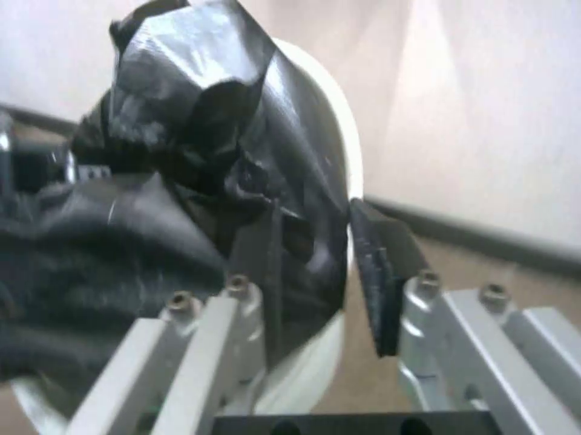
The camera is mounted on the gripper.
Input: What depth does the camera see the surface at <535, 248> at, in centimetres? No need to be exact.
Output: About 40 centimeters.
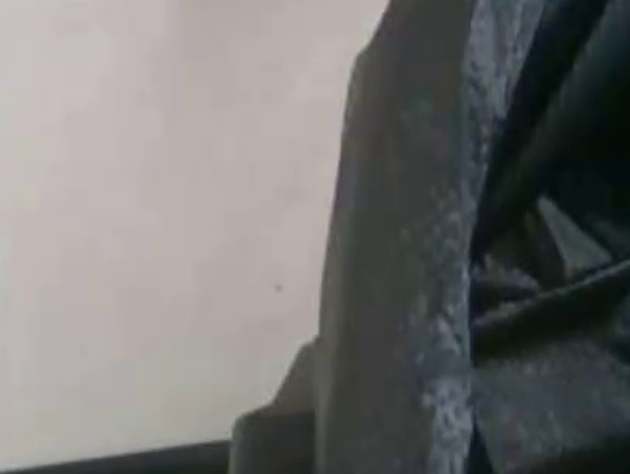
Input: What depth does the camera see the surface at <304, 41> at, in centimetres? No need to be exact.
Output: About 45 centimeters.
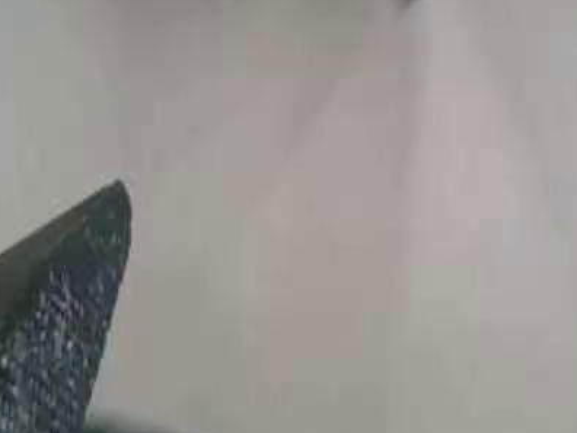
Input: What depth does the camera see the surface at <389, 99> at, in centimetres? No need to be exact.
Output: About 47 centimeters.
